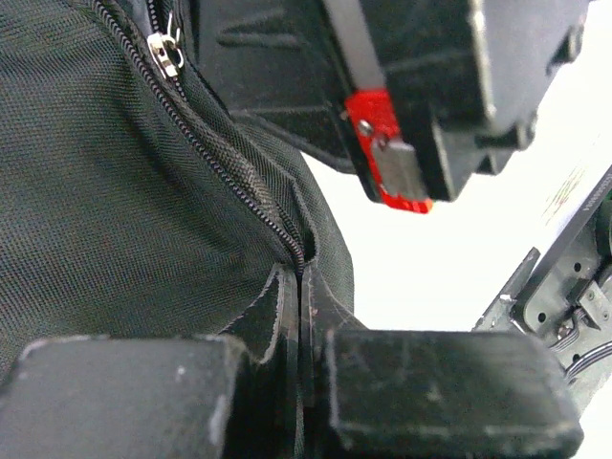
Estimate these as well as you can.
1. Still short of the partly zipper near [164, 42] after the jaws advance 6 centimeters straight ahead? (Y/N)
N
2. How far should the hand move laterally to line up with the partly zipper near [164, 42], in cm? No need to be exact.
4 centimeters left or so.
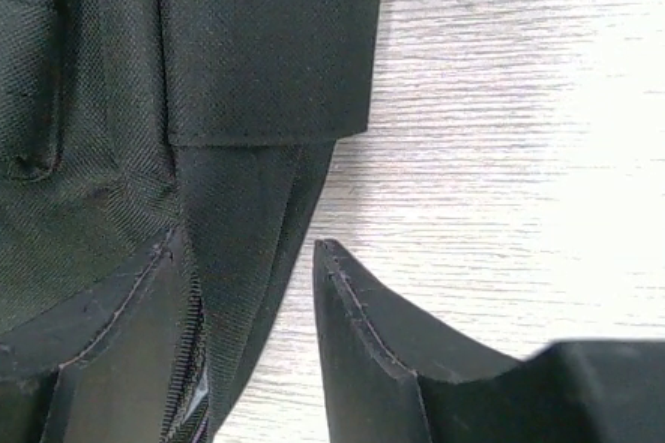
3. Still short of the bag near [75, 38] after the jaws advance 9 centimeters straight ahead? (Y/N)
N
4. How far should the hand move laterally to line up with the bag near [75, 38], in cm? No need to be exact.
4 centimeters left or so.
